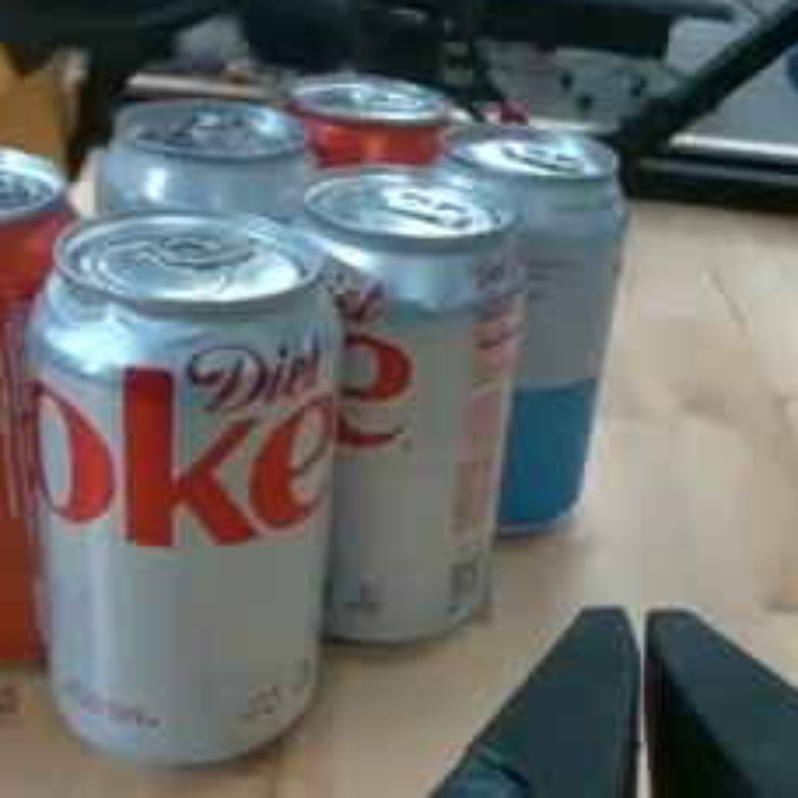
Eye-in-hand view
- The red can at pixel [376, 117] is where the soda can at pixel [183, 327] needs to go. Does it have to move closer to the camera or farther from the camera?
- farther
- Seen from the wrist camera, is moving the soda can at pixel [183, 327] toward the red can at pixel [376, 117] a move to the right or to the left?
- right
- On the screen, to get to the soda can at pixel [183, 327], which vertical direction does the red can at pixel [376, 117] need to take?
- down
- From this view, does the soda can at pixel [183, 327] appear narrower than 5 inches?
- yes
